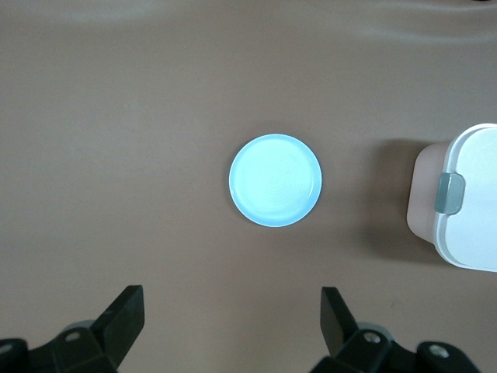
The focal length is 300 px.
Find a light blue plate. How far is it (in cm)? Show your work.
Location: (275, 172)
Edge pixels: (229, 180), (321, 180)
Size in the image = 321 − 229 = 92 px
Physical size ≈ 18.6 cm
Depth = focal length × physical size / size in the image = 300 × 18.6 / 92 = 60.7 cm
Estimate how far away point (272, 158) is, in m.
0.614
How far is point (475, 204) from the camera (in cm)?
48.1
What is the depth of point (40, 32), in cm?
58.3
